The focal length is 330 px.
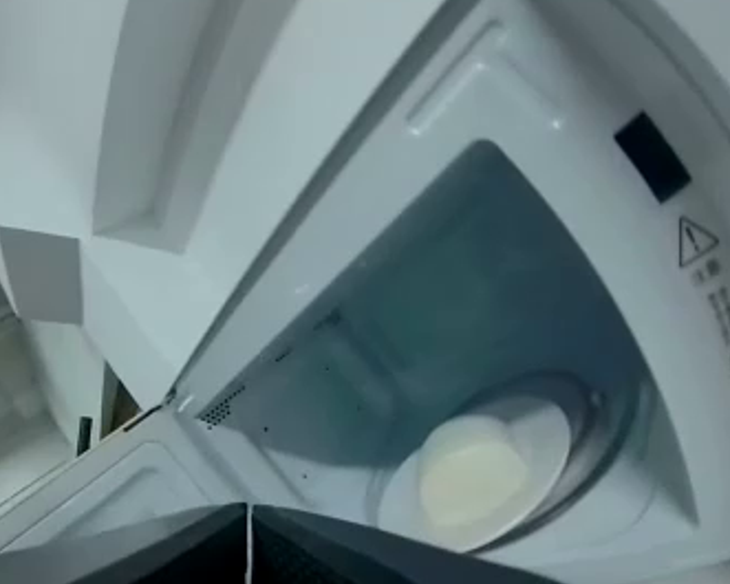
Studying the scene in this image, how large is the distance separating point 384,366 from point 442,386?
0.080m

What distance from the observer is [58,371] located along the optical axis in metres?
1.571

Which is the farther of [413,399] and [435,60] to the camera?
[413,399]

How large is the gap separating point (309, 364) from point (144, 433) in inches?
8.27

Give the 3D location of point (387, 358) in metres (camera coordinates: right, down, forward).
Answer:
(0.032, 0.088, 0.457)

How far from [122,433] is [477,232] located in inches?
15.04

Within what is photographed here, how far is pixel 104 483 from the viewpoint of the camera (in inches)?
6.86

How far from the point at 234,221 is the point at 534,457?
0.592 m

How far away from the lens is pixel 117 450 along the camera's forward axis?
7.61 inches

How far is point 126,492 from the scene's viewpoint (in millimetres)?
184

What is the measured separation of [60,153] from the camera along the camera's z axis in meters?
0.529

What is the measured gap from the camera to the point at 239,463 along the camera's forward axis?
0.820 ft

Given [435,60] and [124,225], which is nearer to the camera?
[435,60]

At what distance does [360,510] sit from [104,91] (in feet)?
2.255

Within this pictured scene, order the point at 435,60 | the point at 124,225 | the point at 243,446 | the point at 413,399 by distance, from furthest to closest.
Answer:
the point at 124,225 → the point at 413,399 → the point at 243,446 → the point at 435,60

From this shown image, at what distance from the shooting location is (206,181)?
59.9cm

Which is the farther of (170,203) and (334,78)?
(170,203)

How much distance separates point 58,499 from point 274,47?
610 millimetres

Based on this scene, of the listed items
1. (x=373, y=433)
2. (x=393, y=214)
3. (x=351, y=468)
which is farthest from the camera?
(x=373, y=433)

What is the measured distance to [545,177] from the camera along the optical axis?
0.095 meters

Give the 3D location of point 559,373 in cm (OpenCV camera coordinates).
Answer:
(17.3, 6.5, 28.7)

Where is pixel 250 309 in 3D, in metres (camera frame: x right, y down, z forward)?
(-0.058, 0.008, 0.164)

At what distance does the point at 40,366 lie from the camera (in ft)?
6.607
